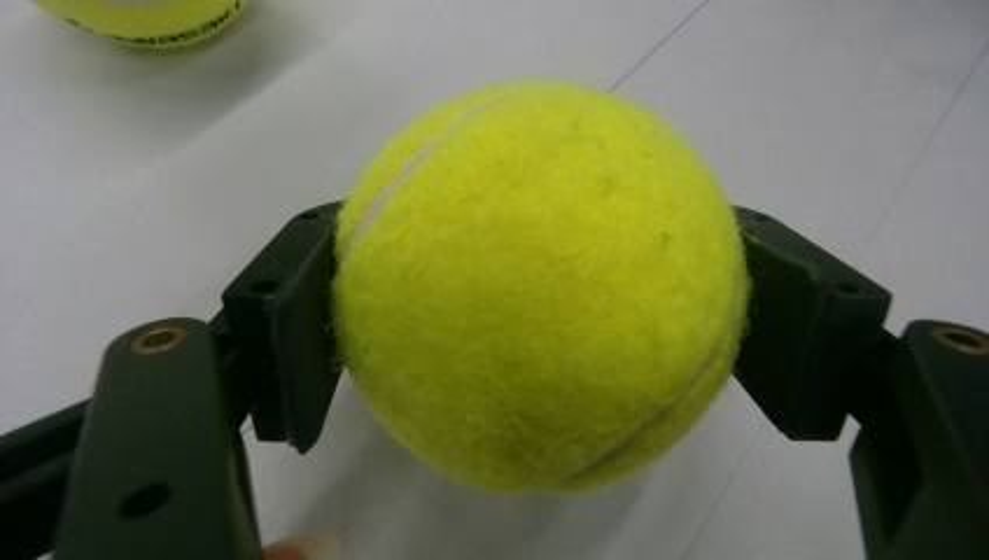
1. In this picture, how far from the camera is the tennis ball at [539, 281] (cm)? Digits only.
7.0
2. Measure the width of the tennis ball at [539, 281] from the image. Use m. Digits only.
0.067
